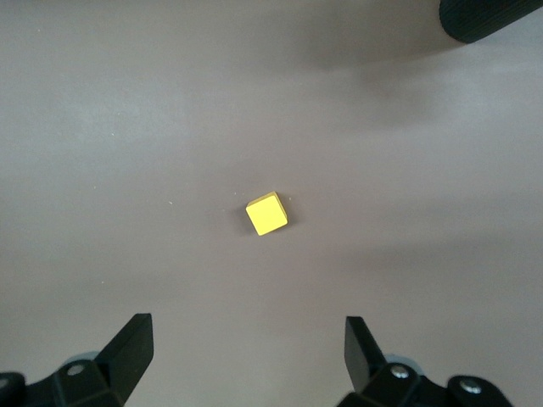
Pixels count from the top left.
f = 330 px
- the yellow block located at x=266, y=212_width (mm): 52
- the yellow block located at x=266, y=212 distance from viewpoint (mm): 501
